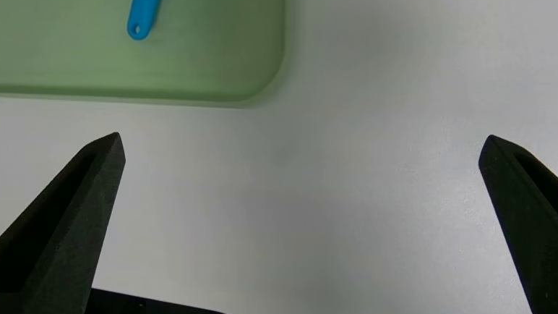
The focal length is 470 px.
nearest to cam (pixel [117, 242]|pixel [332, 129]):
Pixel [332, 129].
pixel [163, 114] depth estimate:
29.8 cm.
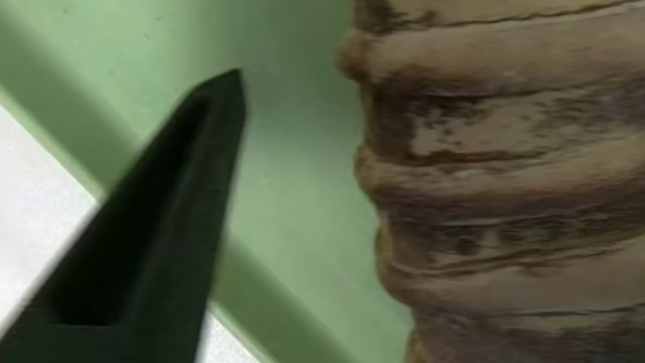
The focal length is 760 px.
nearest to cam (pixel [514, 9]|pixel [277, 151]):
Pixel [514, 9].
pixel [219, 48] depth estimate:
14.2 cm.
